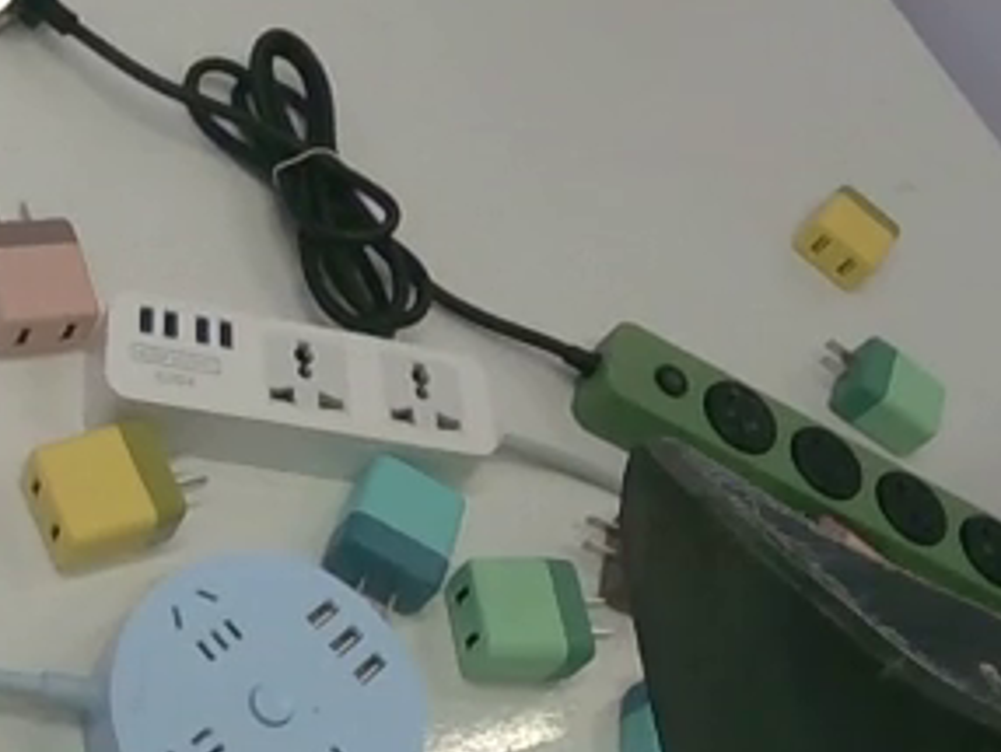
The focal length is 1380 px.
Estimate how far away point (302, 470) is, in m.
0.528
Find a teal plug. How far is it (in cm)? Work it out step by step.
Pixel: (890, 396)
Endpoints: (830, 356), (936, 430)
Apparent span = √((936 − 830)² + (430 − 356)²) = 129 px
Real span ≈ 6.1 cm
Depth = focal length × real span / apparent span = 1380 × 6.1 / 129 = 65.3 cm
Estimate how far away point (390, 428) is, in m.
0.520
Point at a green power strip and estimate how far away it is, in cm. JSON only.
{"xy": [649, 393], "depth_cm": 58.9}
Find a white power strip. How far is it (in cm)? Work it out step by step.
Pixel: (243, 386)
Endpoints: (95, 358), (500, 440)
Apparent span = √((500 − 95)² + (440 − 358)²) = 413 px
Real span ≈ 16.1 cm
Depth = focal length × real span / apparent span = 1380 × 16.1 / 413 = 53.8 cm
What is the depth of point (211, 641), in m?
0.443
